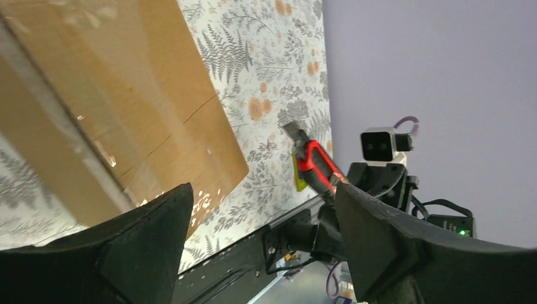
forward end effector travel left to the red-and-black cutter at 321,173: 5.6cm
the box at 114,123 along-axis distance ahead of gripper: 4.1cm
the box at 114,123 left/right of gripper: left
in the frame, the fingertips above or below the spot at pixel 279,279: above
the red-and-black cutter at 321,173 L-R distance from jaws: 4.6cm right
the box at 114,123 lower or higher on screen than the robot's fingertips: higher
